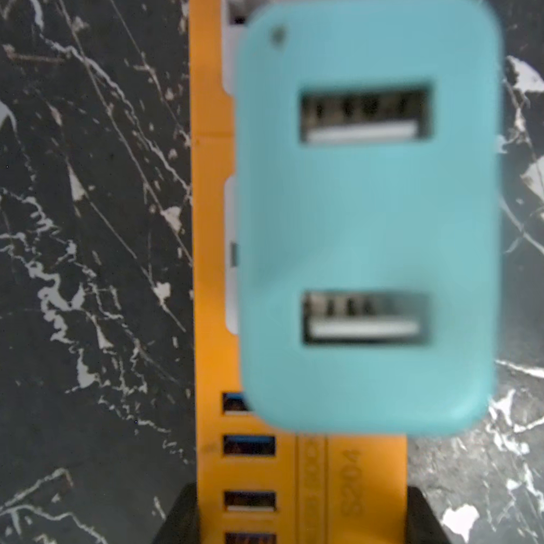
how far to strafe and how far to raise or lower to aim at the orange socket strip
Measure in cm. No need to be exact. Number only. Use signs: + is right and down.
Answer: (+0, -2)
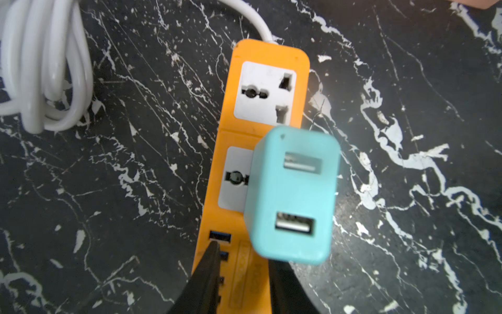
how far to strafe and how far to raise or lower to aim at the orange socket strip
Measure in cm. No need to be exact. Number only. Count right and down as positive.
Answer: (+0, +1)
